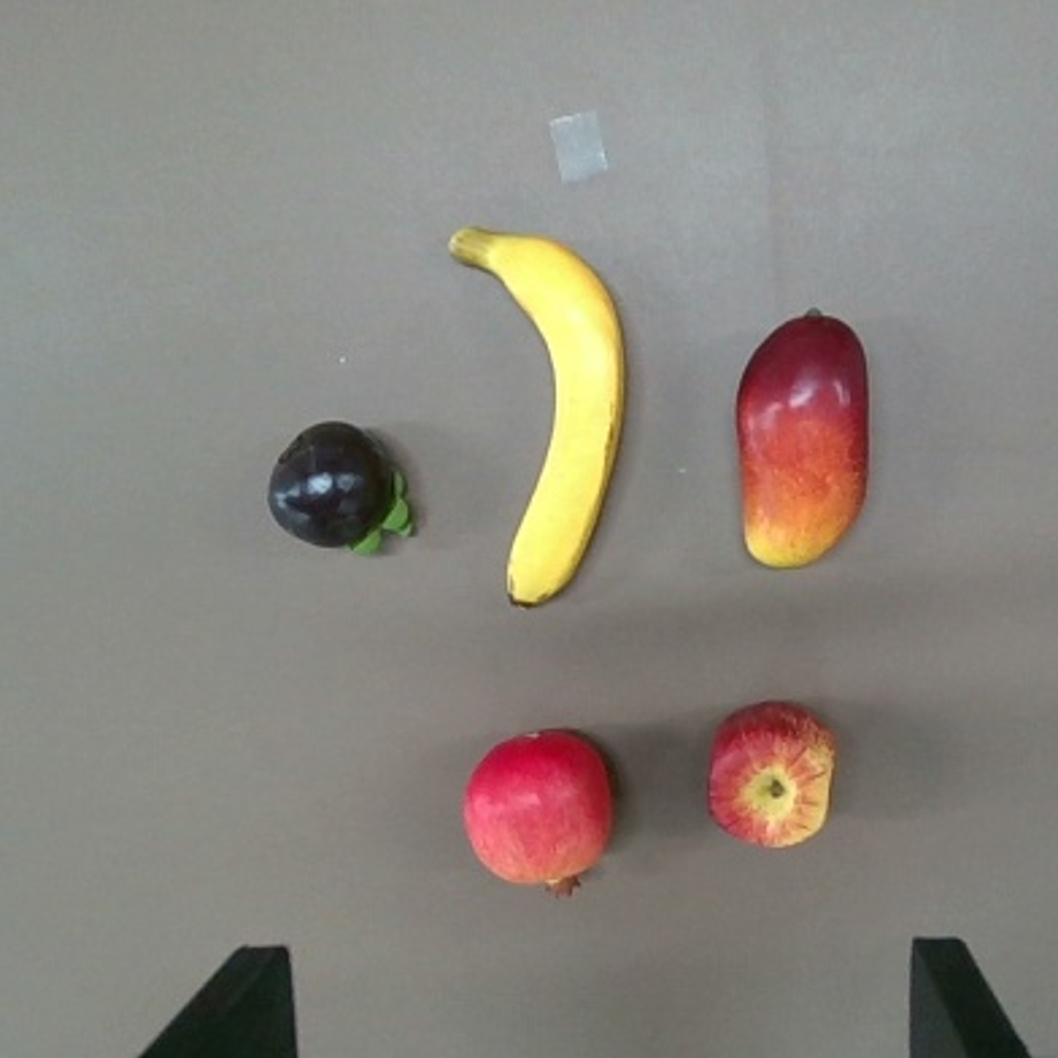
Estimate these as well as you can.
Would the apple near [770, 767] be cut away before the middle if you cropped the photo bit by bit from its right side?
yes
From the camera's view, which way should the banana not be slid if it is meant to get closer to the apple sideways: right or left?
left
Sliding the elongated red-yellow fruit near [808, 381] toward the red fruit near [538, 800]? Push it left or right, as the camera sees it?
left
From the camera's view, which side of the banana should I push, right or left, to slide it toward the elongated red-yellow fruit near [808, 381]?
left
